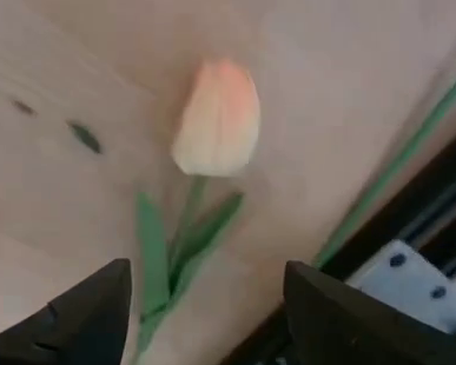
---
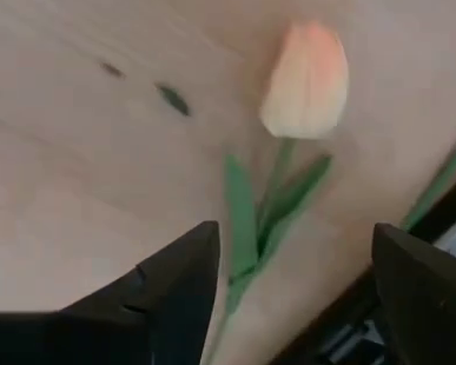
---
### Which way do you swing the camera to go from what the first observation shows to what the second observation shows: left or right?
left

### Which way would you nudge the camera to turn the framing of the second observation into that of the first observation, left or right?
right

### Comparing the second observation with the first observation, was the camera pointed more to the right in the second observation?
no

